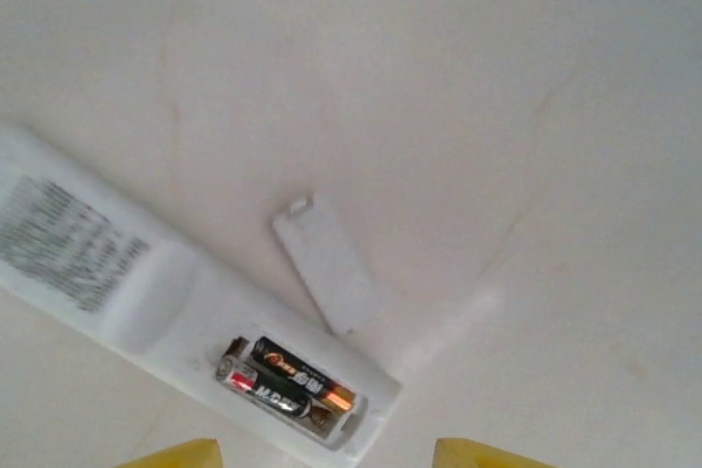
1. If a caption for this image read 'the batteries is on the right, the remote control is on the left', would the caption contain an error?
no
2. If the camera photo were rotated 360 degrees, which side of the batteries would the remote control appear on: right or left?
left
